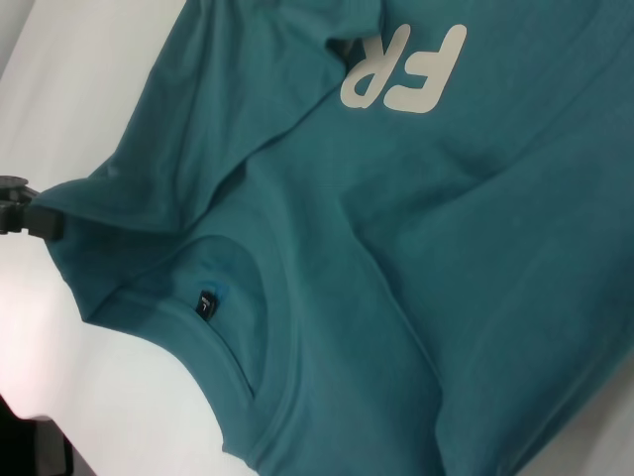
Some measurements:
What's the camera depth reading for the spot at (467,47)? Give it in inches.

about 11.5 inches

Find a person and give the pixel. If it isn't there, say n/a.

n/a

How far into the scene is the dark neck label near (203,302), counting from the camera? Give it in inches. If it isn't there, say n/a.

about 14.4 inches

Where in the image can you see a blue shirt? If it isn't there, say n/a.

(417,259)

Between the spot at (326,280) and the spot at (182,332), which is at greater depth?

the spot at (182,332)

